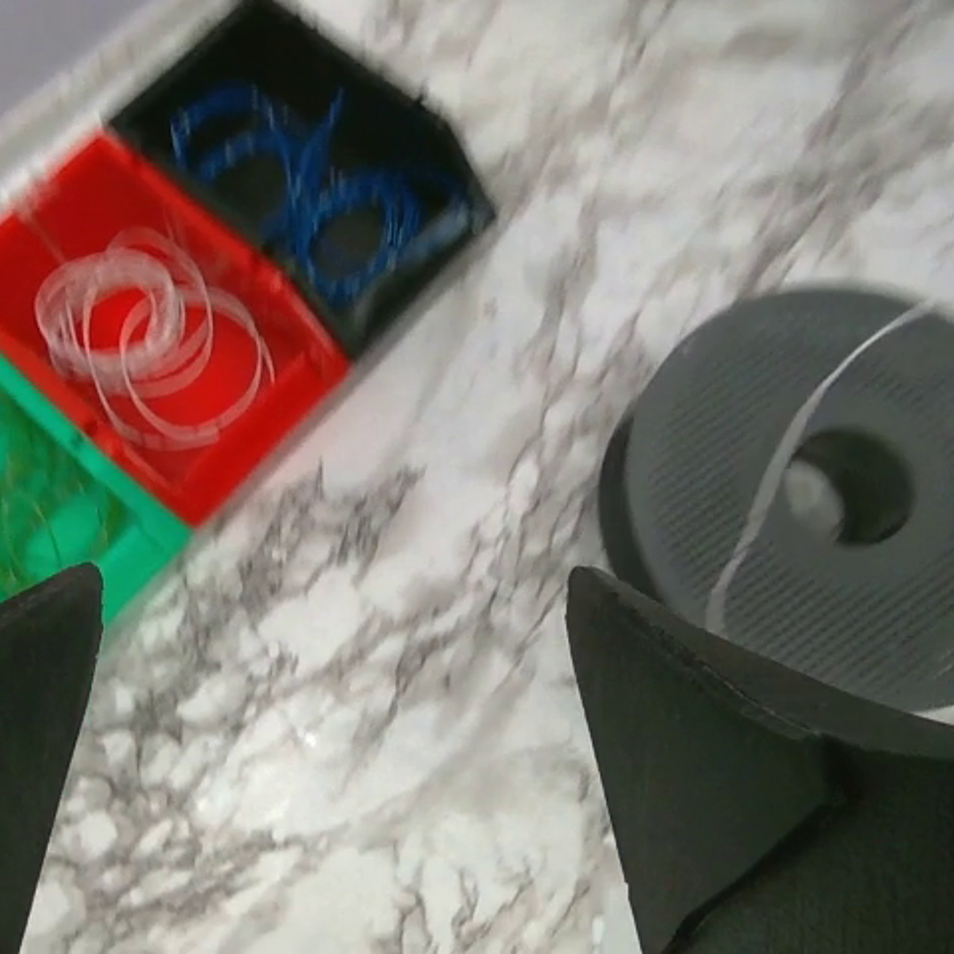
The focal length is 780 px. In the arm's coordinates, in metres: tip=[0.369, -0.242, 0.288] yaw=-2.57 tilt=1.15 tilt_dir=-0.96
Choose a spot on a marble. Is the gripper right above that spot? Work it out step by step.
Marble: at (332, 756)
Going straight down, the gripper lands at: (397, 663)
Error right in the image ≈ -0.035 m
Error up in the image ≈ -0.047 m
Image right, in the arm's axes = (cos(yaw), sin(yaw)) = (cos(-2.57), sin(-2.57)) = (-0.841, -0.541)
Image up, in the arm's axes = (-sin(yaw), cos(yaw)) = (0.541, -0.841)
Move = error right × image right + error up × image up = -0.035 × (-0.841, -0.541) + (-0.047) × (0.541, -0.841) = (0.004, 0.058) m
Goal = tip + move = (0.369, -0.242) + (0.004, 0.058) = (0.373, -0.184) m
Length of the move = √(0.004² + 0.058²) = 0.058 m
Lined up (within 0.02 m)? 0.058 ≥ 0.02, so no
